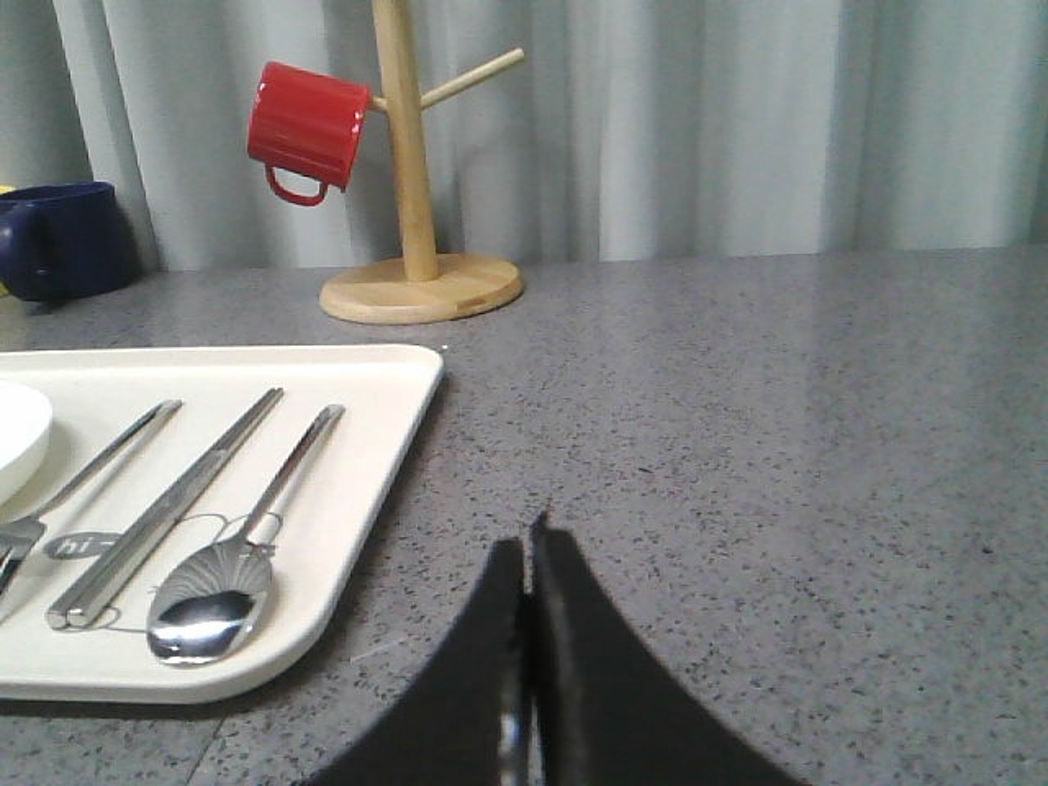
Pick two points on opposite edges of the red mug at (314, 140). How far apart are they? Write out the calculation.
Actual size: about 6.8 cm
Opposite edges: (249, 123), (355, 151)
Size in pixels = sqrt((355 - 249)^2 + (151 - 123)^2) = 110 px
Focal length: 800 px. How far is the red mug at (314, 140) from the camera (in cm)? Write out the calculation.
Depth = focal length * actual size / size in pixels = 800 * 6.8 / 110 = 49.5 cm
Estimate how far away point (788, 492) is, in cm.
32.1
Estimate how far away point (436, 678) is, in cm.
7.8
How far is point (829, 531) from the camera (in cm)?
29.5
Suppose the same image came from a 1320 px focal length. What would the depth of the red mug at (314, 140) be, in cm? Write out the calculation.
Depth = focal length * actual size / size in pixels = 1320 * 6.8 / 110 = 81.6 cm
